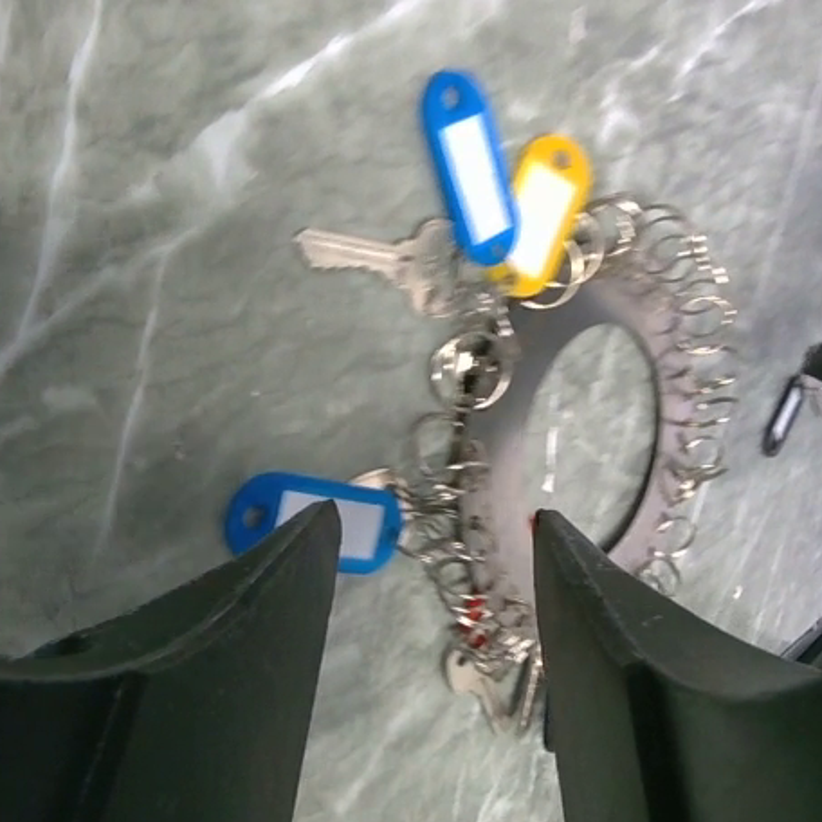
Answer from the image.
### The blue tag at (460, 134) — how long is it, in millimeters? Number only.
49

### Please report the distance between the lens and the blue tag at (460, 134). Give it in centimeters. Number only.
17.6

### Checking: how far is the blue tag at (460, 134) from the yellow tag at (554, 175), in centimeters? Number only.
3.6

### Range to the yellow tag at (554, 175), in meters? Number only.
0.200

